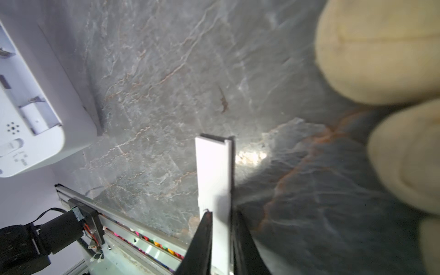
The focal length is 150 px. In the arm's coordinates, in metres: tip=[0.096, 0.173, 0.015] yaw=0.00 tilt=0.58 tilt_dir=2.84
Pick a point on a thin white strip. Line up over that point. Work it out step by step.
Thin white strip: pixel (213, 166)
Going straight down, the gripper lands at: (225, 216)
Offset right in the picture ≈ -0.009 m
Offset up in the picture ≈ 0.031 m
Picture right, in the arm's axes = (cos(yaw), sin(yaw)) = (cos(0.00), sin(0.00)) = (1.000, 0.000)
Picture up, in the arm's axes = (-sin(yaw), cos(yaw)) = (0.000, 1.000)
Move = offset right * picture right + offset up * picture up = -0.009 * (1.000, 0.000) + 0.031 * (0.000, 1.000) = (-0.009, 0.031) m
New position = tip + move = (0.096, 0.173) + (-0.009, 0.031) = (0.087, 0.204) m
Distance to move = sqrt((-0.009)^2 + 0.031^2) = 0.032 m
Lined up to begin with (within 0.02 m)? 0.032 >= 0.02, so no
